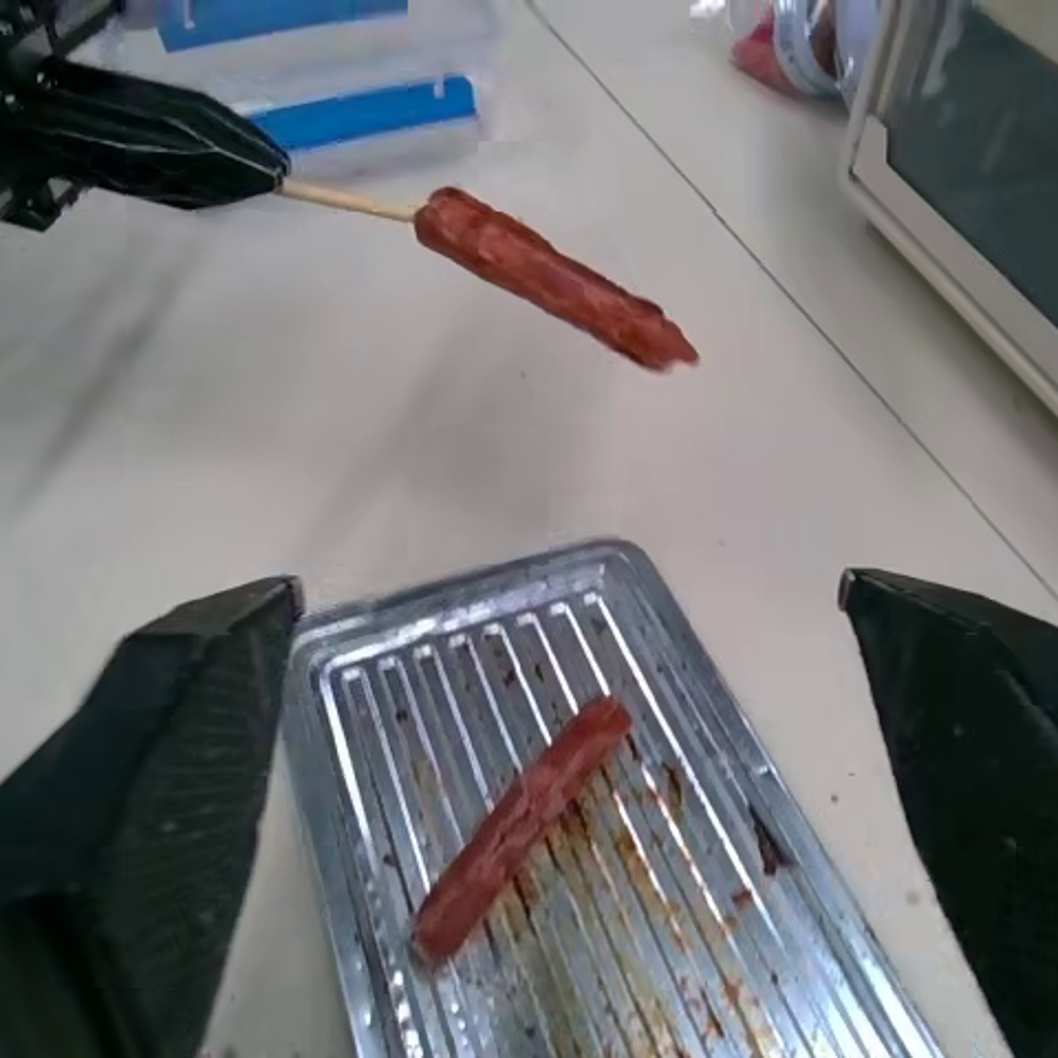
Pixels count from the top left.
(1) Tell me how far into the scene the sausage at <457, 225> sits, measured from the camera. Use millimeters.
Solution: Around 244 mm
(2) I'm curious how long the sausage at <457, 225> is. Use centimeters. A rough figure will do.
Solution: Around 9 cm
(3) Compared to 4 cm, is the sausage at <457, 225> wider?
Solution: No
